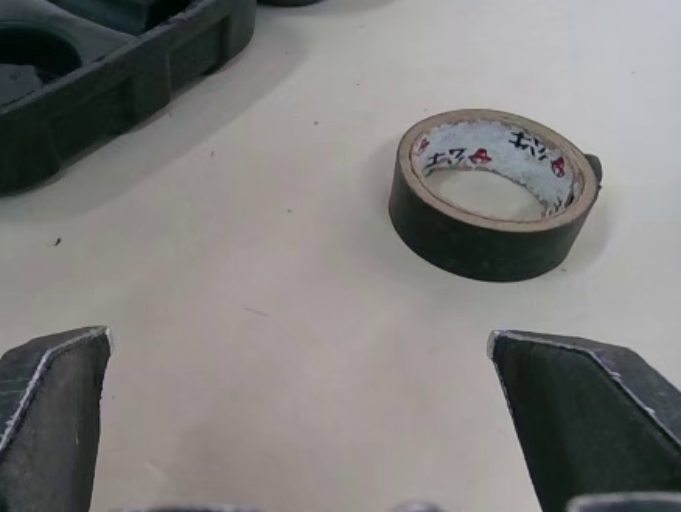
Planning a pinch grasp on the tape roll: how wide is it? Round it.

~0.05 m.

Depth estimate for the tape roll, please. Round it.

~0.15 m.

